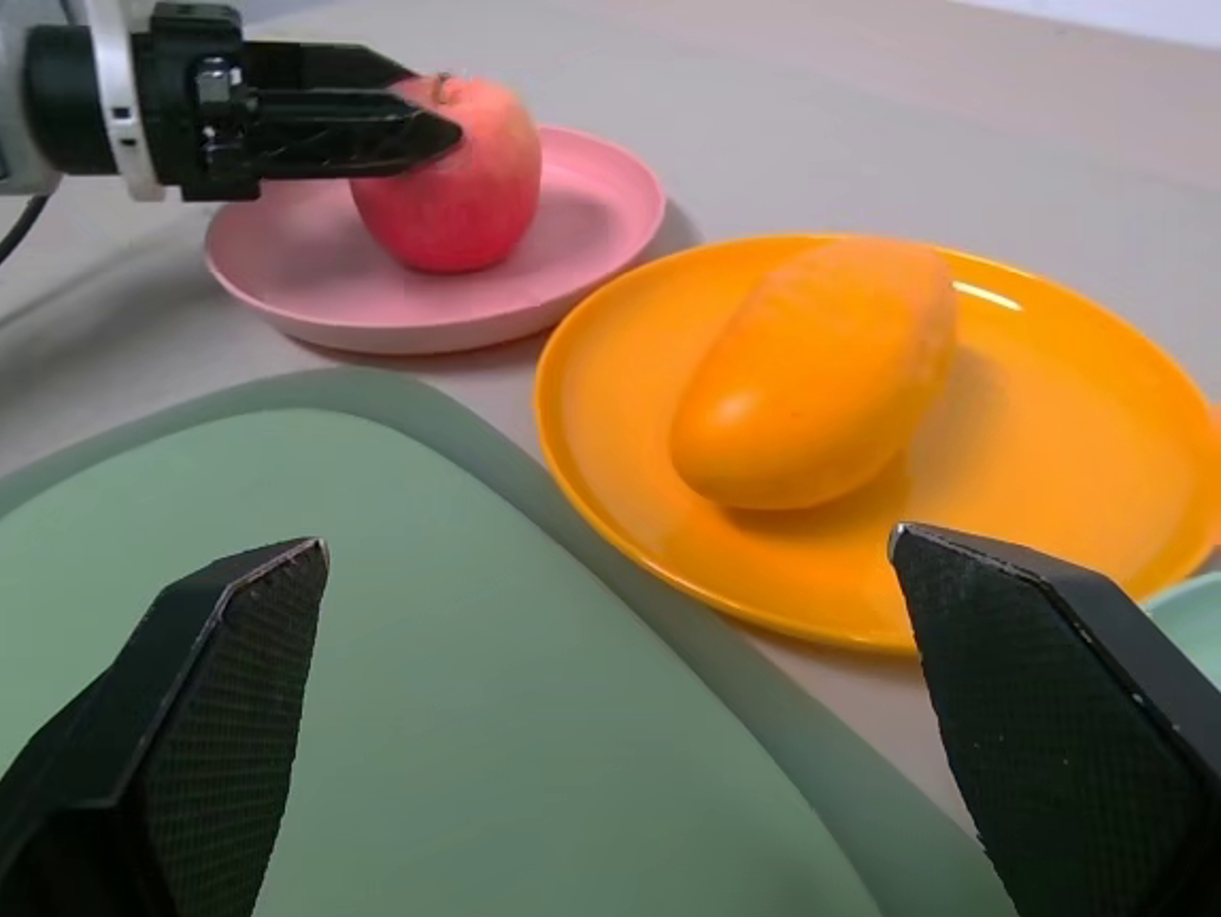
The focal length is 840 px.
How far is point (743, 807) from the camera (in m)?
0.184
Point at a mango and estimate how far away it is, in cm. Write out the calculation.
Position in the image: (817, 384)
Edges: (731, 317), (912, 432)
Apparent size = √((912 − 731)² + (432 − 317)²) = 214 px
Real size ≈ 5.8 cm
Distance from the camera = focal length × real size ÷ apparent size = 840 × 5.8 ÷ 214 = 22.8 cm
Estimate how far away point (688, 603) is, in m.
0.222
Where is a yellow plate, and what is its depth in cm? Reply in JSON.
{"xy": [1066, 441], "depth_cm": 25.3}
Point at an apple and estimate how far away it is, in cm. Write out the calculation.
Position in the image: (452, 213)
Edges: (410, 267), (497, 85)
Apparent size = √((497 − 410)² + (267 − 85)²) = 202 px
Real size ≈ 7.7 cm
Distance from the camera = focal length × real size ÷ apparent size = 840 × 7.7 ÷ 202 = 32.0 cm
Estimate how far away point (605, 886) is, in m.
0.174
